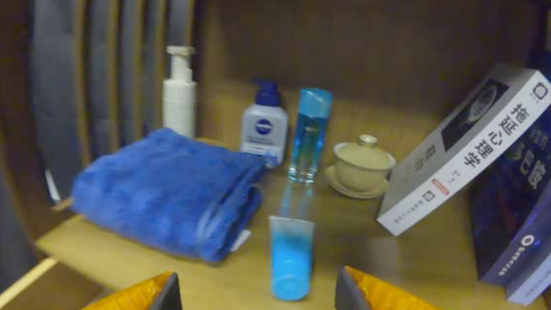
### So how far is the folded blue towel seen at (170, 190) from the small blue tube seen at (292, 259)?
12.4 cm

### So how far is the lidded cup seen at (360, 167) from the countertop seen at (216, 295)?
22.9 cm

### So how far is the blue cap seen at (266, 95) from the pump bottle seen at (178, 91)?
11.7 cm

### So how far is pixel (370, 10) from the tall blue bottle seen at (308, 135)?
22.1 cm

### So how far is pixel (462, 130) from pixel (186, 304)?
33.2 cm

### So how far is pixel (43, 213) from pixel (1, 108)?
12.8 cm

